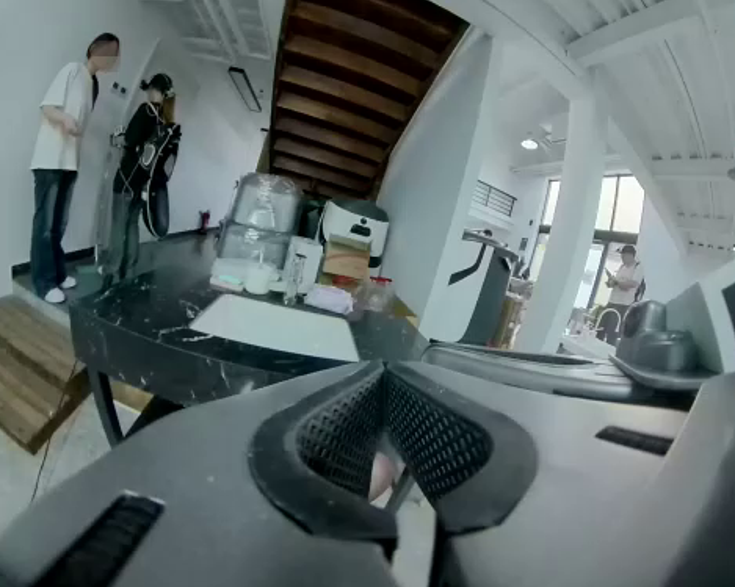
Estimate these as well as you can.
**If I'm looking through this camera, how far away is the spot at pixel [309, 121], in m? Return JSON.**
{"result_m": 2.001}

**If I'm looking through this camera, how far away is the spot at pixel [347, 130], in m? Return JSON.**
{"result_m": 2.080}

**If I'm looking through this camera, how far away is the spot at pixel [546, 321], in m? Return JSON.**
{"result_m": 1.425}

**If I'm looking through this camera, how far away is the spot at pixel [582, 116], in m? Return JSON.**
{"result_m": 1.070}

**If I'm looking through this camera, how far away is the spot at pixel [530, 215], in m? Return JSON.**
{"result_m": 5.713}

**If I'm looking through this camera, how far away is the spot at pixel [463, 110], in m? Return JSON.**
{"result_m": 1.193}

